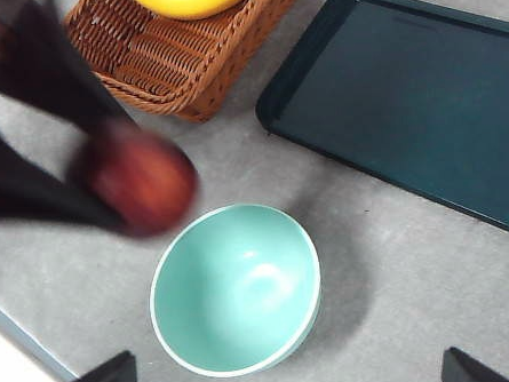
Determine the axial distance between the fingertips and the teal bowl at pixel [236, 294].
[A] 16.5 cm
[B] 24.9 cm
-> B
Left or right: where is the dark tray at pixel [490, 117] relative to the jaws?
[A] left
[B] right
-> B
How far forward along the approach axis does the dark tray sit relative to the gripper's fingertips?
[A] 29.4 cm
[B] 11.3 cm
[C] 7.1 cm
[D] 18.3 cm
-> A
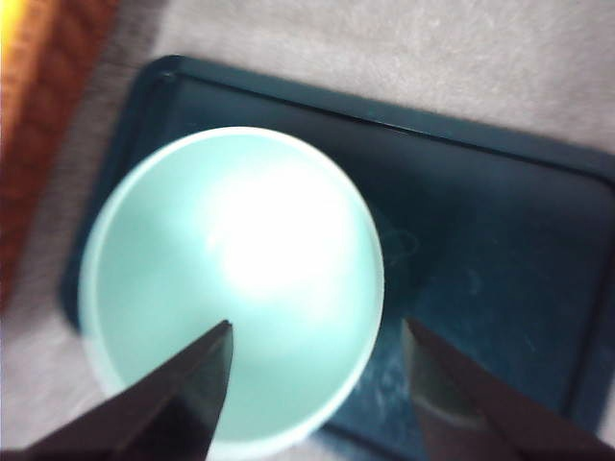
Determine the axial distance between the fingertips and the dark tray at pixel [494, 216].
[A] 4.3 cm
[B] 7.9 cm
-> B
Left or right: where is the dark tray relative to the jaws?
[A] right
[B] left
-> A
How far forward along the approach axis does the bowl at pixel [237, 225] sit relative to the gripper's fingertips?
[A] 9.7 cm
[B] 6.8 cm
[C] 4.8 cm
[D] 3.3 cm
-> A
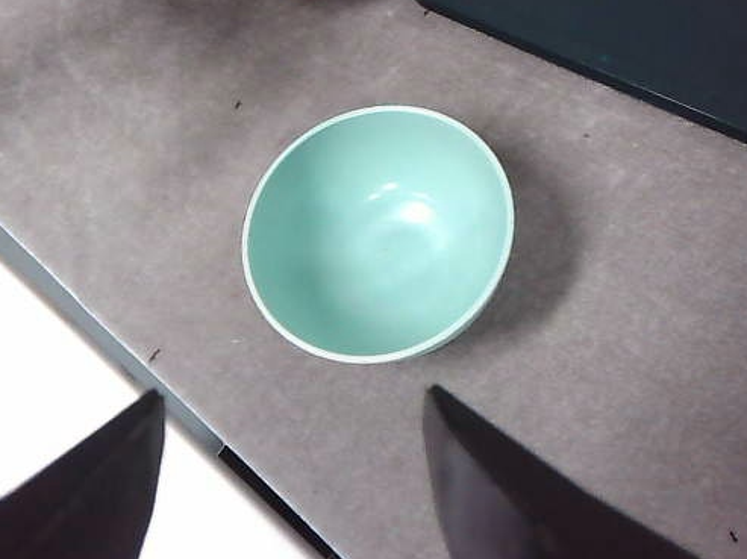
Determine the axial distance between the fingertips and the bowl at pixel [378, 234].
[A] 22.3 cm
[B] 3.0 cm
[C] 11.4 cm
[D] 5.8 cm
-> A
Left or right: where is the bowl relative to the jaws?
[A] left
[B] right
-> B
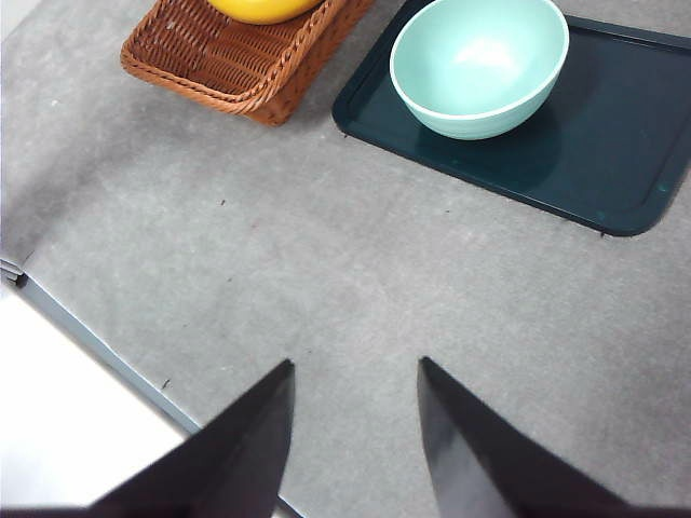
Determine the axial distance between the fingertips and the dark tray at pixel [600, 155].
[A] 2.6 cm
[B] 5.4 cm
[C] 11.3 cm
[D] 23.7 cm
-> D
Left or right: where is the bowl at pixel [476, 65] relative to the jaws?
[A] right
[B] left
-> A
